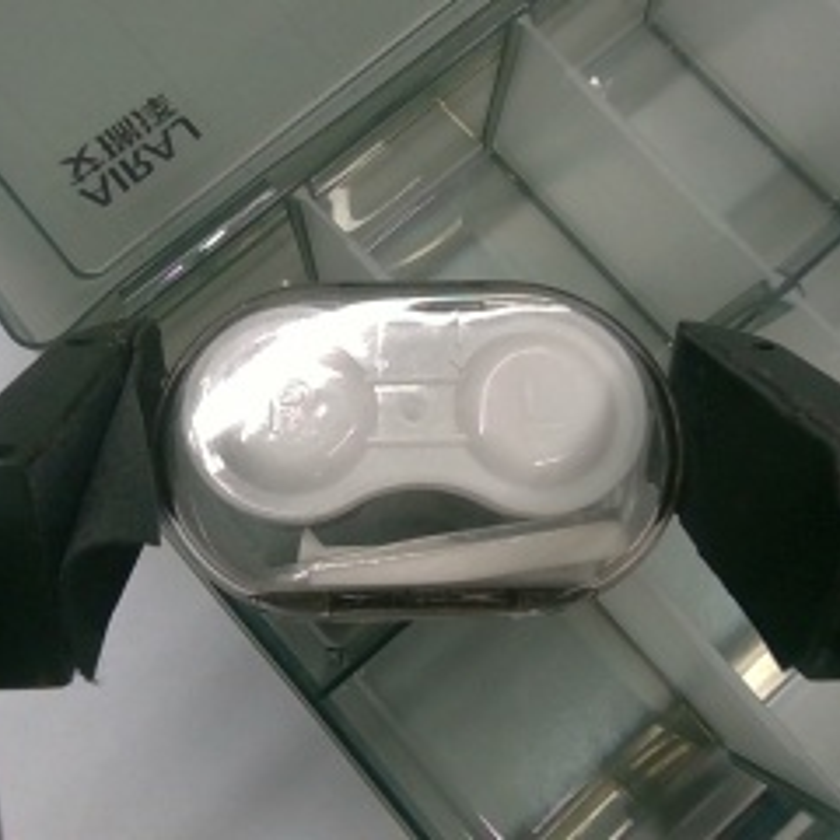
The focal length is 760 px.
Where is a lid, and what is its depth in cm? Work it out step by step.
Pixel: (418, 446)
Opposite edges: (159, 456), (677, 442)
Span in pixels = sqrt((677 - 159)^2 + (456 - 442)^2) = 518 px
Actual span ≈ 5.9 cm
Depth = focal length * actual span / span in pixels = 760 * 5.9 / 518 = 8.7 cm
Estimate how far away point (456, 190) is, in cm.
16.5
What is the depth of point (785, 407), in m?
0.074
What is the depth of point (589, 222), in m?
0.152
